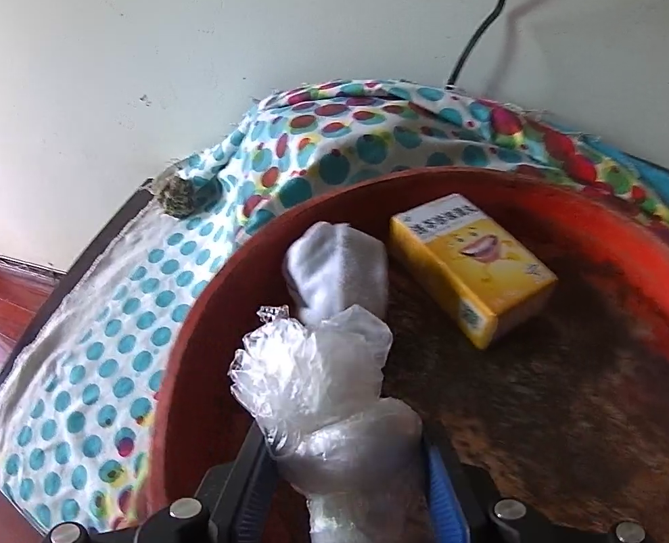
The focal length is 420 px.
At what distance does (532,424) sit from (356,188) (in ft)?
0.546

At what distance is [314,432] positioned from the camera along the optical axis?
0.098 meters

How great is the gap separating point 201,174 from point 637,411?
52.7 centimetres

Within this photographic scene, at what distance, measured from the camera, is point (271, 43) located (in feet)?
1.405

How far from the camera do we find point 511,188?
26.1 cm

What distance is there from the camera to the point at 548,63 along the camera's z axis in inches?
13.65

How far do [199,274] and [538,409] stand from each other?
390 mm

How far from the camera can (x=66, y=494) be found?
0.289m

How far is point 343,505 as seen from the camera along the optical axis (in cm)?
9.7

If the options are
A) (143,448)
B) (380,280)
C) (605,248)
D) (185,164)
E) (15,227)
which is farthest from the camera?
(15,227)

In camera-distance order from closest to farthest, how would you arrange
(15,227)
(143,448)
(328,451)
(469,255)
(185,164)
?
(328,451) → (469,255) → (143,448) → (185,164) → (15,227)

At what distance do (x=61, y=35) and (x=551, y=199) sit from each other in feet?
2.272

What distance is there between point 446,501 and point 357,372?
4.1 cm

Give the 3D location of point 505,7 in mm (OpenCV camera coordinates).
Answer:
(162, -265, 324)

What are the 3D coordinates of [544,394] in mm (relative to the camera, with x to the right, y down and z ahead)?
(109, 62, 189)

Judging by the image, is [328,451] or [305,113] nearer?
[328,451]

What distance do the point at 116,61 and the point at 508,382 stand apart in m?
0.624

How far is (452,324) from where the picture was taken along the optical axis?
223 millimetres

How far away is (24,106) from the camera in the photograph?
59.4 centimetres

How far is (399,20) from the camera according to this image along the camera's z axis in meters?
0.371

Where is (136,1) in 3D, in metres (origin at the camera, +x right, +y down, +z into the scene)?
(-0.256, -0.360, 0.416)

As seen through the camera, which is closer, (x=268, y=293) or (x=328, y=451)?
(x=328, y=451)

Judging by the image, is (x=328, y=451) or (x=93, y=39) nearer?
(x=328, y=451)
